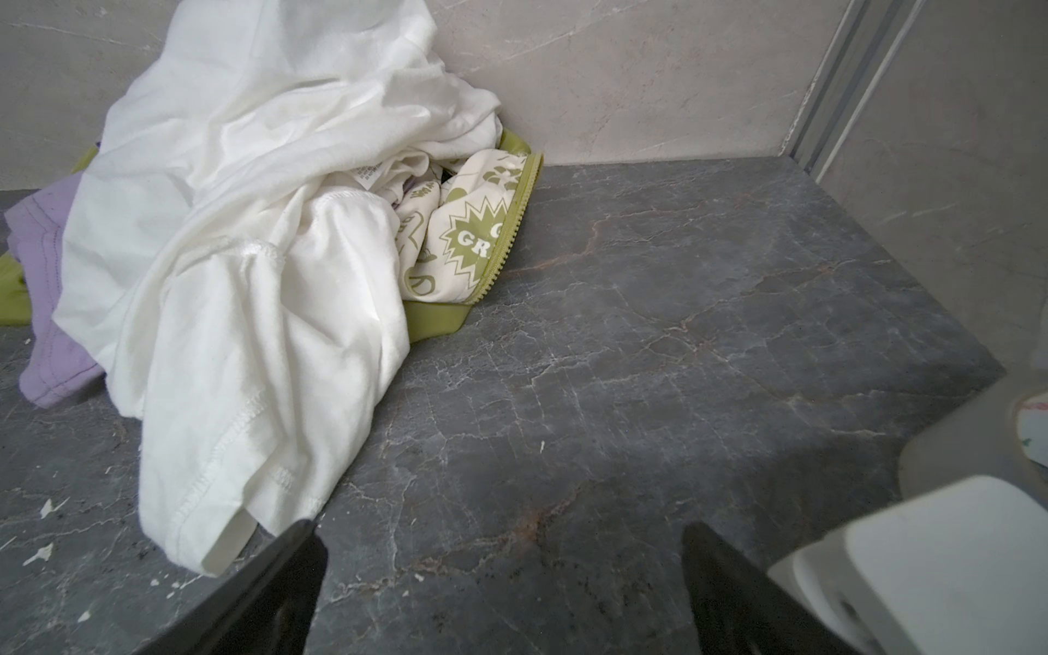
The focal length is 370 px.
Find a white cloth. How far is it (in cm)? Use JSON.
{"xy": [231, 301], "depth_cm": 15.8}
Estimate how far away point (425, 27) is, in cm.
25.7
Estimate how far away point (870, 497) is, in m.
0.166
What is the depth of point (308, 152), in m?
0.200
